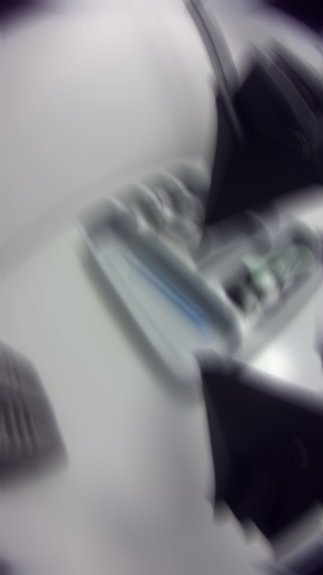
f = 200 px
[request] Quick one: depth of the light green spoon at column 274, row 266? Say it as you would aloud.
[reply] nine inches
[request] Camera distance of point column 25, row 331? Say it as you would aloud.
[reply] thirteen inches
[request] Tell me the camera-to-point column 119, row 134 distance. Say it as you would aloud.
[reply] twenty inches
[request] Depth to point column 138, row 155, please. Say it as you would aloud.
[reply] twenty-three inches
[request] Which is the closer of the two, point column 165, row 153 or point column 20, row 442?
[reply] point column 20, row 442
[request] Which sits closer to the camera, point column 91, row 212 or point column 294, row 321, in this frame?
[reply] point column 294, row 321
